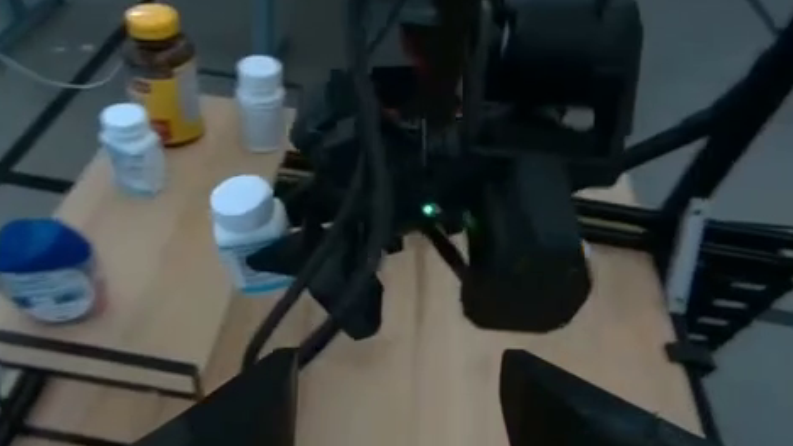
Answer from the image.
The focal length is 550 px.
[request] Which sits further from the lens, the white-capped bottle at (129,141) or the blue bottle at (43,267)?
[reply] It's the white-capped bottle.
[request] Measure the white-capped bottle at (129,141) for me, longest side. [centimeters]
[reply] Estimated 9.2 cm.
